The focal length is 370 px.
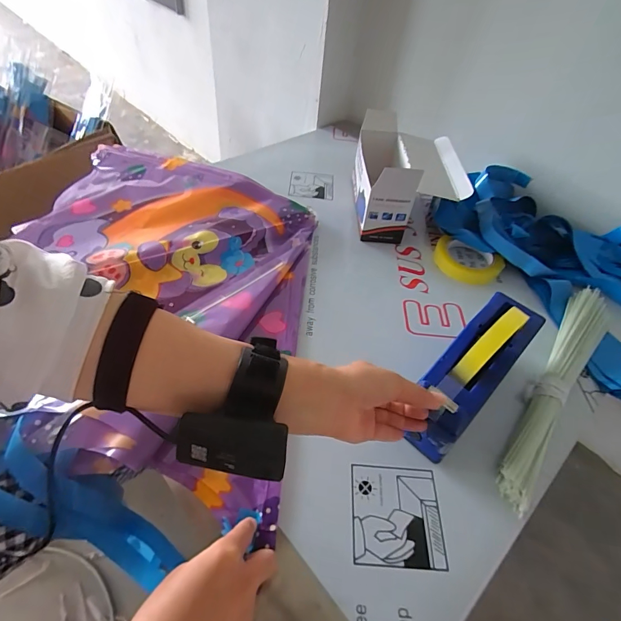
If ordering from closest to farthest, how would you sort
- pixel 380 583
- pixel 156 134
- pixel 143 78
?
pixel 380 583
pixel 143 78
pixel 156 134

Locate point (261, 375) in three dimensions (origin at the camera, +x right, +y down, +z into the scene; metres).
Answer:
(-0.035, 0.046, 0.262)

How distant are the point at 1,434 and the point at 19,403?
220mm

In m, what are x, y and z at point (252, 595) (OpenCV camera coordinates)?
(-0.043, 0.209, 0.273)

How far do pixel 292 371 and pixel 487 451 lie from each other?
293mm

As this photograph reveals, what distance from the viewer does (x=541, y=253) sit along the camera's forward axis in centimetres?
66.0

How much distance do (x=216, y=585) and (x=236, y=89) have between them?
1458 mm

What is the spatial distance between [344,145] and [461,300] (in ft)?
1.60

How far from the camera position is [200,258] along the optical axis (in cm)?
59.5

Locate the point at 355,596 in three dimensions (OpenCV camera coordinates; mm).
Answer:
(40, 258, 335)

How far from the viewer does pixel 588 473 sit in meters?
0.91

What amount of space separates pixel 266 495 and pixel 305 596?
92mm

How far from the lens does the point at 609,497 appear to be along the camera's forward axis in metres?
0.85

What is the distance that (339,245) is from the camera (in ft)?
2.20

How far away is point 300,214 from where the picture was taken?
0.66 m

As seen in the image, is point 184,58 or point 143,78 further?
point 143,78

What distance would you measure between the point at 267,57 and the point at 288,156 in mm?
587

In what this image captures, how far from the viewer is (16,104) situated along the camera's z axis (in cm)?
109.0

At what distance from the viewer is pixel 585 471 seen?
905 mm

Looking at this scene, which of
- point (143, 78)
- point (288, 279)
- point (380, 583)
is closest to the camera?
point (380, 583)

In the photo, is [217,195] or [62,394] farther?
[217,195]

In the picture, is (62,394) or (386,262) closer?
(62,394)

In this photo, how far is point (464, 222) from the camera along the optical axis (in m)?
0.71
